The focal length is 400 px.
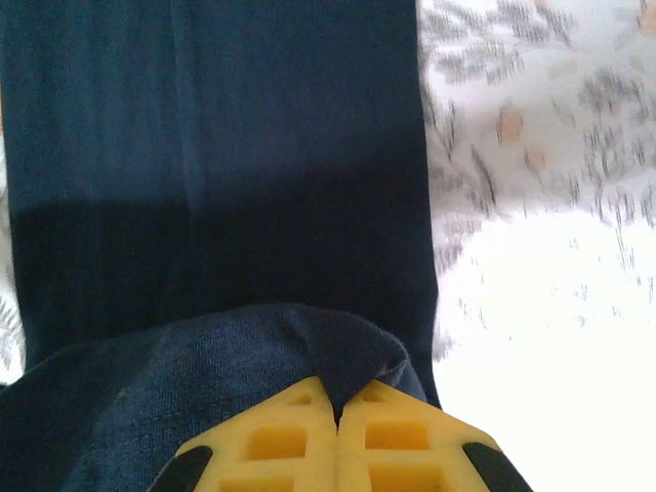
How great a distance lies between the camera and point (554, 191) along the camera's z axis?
17.6cm

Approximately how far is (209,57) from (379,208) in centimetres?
11.8

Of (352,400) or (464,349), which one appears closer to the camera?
(352,400)

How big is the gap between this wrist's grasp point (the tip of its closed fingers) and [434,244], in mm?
113

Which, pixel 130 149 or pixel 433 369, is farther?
pixel 130 149

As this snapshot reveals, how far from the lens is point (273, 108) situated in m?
0.199

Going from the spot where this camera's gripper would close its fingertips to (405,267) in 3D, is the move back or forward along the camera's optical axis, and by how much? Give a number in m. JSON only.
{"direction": "forward", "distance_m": 0.096}

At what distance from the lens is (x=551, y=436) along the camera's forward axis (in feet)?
0.598

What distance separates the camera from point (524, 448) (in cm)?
18.5

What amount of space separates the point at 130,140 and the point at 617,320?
257 mm

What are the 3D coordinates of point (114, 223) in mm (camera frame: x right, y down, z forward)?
(-123, -12, 225)

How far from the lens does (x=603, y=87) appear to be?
0.554 ft

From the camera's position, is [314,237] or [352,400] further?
[314,237]

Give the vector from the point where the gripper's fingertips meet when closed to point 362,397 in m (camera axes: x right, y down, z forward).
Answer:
(0.005, -0.005, -0.013)

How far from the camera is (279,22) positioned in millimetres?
196

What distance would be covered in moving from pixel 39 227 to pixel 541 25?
285 millimetres

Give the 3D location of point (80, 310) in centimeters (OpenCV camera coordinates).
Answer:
(-14.8, 3.8, 23.3)

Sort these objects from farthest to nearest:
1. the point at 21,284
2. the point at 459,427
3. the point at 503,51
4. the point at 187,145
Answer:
the point at 21,284, the point at 187,145, the point at 503,51, the point at 459,427

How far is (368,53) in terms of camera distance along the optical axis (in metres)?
0.188

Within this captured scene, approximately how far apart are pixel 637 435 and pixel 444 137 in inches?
6.17

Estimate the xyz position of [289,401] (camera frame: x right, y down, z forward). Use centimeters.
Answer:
(-0.8, 3.1, 7.9)

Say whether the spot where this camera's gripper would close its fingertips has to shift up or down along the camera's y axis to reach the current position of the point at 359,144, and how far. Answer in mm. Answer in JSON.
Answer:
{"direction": "up", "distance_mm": 84}

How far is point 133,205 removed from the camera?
0.222m

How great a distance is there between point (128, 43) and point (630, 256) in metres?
0.269

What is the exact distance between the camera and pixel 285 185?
0.199 meters

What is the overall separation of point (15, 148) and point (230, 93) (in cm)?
14.1

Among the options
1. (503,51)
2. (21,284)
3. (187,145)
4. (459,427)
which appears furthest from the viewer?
(21,284)
